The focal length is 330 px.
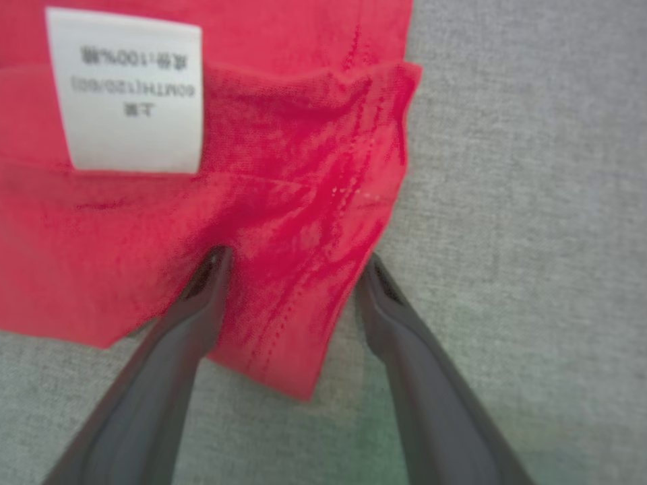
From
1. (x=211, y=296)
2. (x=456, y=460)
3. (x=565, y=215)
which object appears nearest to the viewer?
(x=456, y=460)

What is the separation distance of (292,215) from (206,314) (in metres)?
0.038

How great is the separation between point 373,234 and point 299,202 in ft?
0.077

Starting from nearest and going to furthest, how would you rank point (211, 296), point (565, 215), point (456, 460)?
point (456, 460), point (211, 296), point (565, 215)

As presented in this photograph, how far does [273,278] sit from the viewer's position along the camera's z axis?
0.096 m

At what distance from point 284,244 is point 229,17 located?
81 millimetres

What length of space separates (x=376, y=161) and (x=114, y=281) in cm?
8.3

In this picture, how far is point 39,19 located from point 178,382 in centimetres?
14.0

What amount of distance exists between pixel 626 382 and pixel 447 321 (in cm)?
5.3

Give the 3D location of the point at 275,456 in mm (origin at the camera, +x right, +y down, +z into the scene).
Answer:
(-13, 60, 90)

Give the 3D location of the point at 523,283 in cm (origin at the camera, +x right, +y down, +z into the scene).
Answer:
(5.7, 1.2, 9.9)

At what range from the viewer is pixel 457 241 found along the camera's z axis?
10.0 centimetres

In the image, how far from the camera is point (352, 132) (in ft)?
0.328

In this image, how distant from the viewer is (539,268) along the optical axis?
10.0 cm

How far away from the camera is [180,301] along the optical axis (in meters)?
0.079

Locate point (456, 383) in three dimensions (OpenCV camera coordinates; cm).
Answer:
(2.6, 2.8, 6.7)

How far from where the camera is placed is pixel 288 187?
3.82 inches

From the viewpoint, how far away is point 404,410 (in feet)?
0.233

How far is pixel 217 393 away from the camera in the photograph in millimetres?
92

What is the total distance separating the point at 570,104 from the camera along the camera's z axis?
0.110 m

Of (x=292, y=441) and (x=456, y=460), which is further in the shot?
(x=292, y=441)

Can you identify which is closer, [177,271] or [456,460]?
[456,460]
